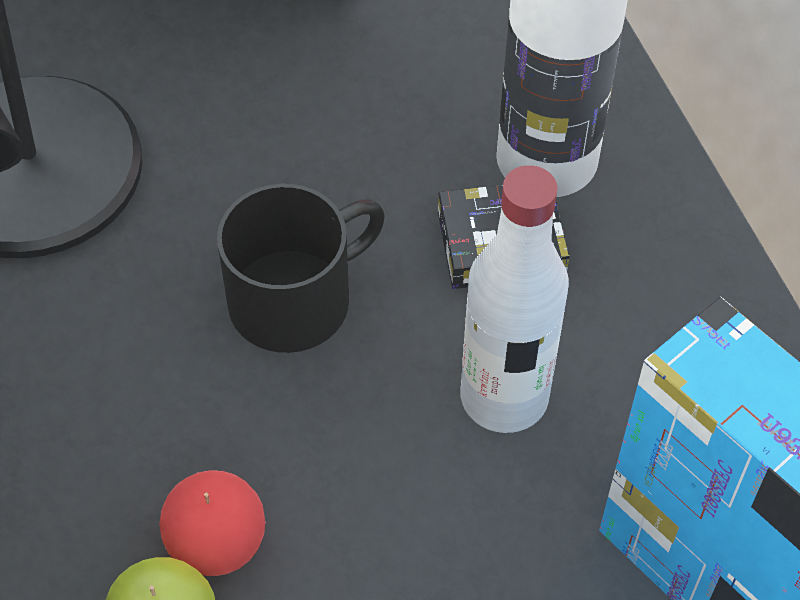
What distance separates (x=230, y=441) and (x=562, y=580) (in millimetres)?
235

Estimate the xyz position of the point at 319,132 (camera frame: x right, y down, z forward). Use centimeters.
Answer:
(-6.1, -12.6, 118.0)

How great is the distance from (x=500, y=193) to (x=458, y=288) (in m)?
0.075

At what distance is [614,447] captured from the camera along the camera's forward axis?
1.037 metres

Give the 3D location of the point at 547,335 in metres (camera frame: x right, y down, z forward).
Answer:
(0.089, 0.022, 0.950)

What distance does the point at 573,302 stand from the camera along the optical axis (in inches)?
43.25

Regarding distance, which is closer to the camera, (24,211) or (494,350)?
(494,350)

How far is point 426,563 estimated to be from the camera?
0.991m

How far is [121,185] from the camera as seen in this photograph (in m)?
1.130

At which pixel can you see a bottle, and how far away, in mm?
(515, 309), 921 mm

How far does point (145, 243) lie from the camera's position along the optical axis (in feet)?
3.688

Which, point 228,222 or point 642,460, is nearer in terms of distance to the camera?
point 642,460

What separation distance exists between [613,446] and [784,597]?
20.3 centimetres

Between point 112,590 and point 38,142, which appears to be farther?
point 38,142

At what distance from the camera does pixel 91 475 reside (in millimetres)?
1024

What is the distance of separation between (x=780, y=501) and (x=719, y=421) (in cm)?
5.1

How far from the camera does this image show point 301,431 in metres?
1.042

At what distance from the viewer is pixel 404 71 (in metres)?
1.213
